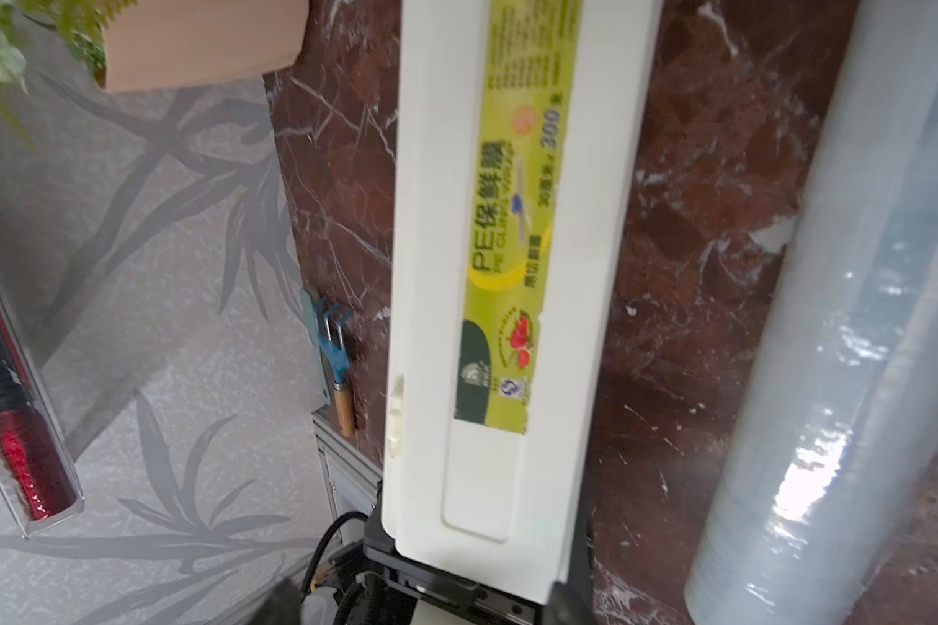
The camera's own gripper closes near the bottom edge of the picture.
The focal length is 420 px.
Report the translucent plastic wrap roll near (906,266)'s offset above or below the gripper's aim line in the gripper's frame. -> Up by 5.3cm.
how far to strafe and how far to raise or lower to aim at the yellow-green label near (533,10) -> Right by 3.0cm, up by 12.0cm.
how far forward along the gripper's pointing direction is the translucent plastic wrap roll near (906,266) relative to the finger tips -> About 7.0cm.
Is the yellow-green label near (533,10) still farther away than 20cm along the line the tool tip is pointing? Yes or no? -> No.
